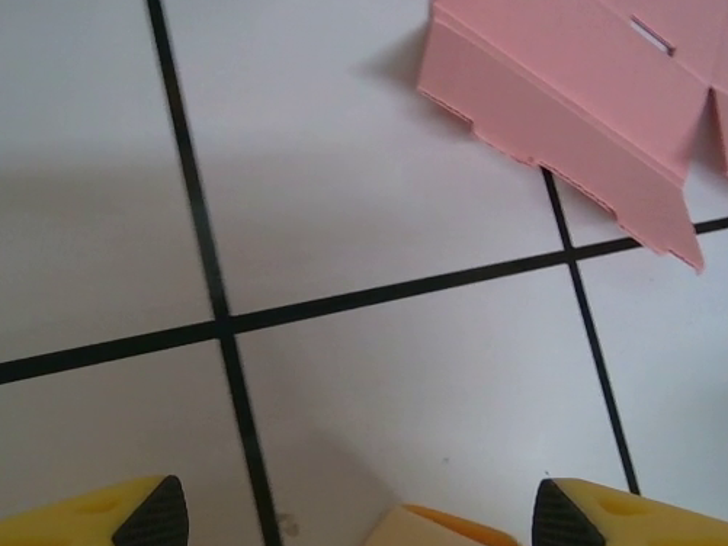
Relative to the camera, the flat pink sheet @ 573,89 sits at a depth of 18 cm.
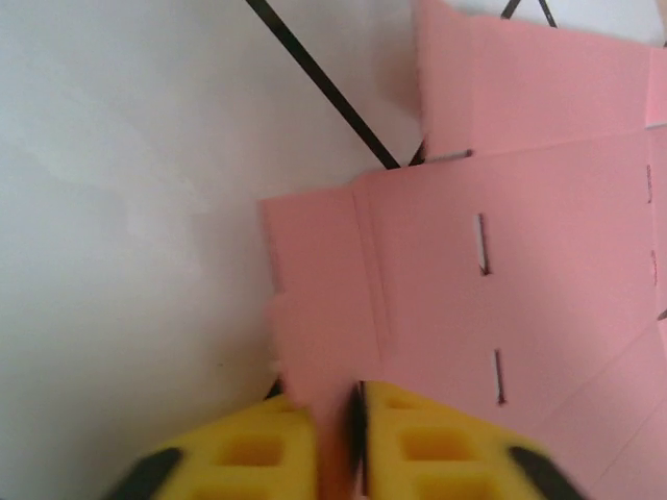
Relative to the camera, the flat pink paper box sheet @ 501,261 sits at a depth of 13 cm.
